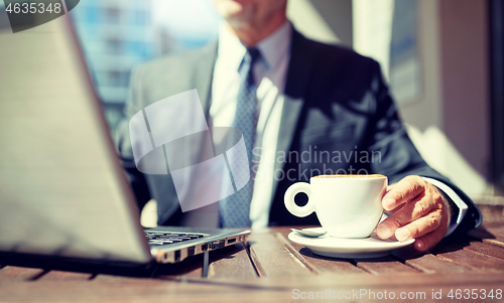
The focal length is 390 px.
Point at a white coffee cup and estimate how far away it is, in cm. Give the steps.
Position in the image: (342, 202)
Edge pixels: (284, 198), (381, 205)
Apparent size = √((381 − 284)² + (205 − 198)²) = 97 px
Physical size ≈ 11.4 cm
Distance from the camera = focal length × physical size / apparent size = 390 × 11.4 / 97 = 45.8 cm
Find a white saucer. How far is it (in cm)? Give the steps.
Position in the image: (348, 245)
Edge pixels: (288, 238), (411, 243)
Apparent size = √((411 − 288)² + (243 − 238)²) = 123 px
Physical size ≈ 12.9 cm
Distance from the camera = focal length × physical size / apparent size = 390 × 12.9 / 123 = 40.9 cm
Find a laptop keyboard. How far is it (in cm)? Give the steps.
Position in the image: (169, 238)
Edge pixels: (147, 238), (204, 236)
Apparent size = √((204 − 147)² + (238 − 236)²) = 57 px
Physical size ≈ 6.3 cm
Distance from the camera = focal length × physical size / apparent size = 390 × 6.3 / 57 = 43.1 cm
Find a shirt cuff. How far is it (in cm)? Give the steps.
Position in the image: (454, 199)
Edge pixels: (435, 179), (460, 222)
Apparent size = √((460 − 435)² + (222 − 179)²) = 50 px
Physical size ≈ 7.1 cm
Distance from the camera = focal length × physical size / apparent size = 390 × 7.1 / 50 = 55.4 cm
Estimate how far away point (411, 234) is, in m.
0.452
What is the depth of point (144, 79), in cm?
119.4
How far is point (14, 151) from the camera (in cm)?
30.9
